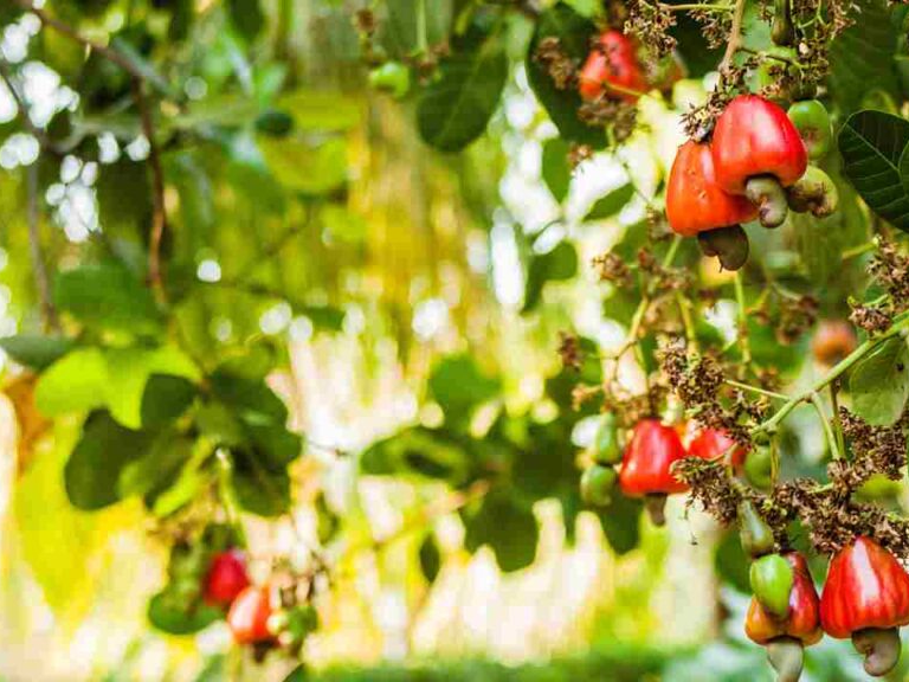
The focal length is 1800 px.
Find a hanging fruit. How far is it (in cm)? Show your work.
Position in the image: (868, 602)
Edges: (857, 538), (882, 675)
Span in the image = sqrt((882 - 857)^2 + (675 - 538)^2) = 139 px
Physical span ≈ 9.2 cm
Distance = focal length * physical span / span in the image = 1800 * 9.2 / 139 = 119.1 cm
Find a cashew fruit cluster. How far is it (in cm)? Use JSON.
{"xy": [840, 604], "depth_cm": 118.6}
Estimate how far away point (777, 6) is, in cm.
125.1
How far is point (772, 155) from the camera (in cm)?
117.0
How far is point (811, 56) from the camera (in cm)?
125.4
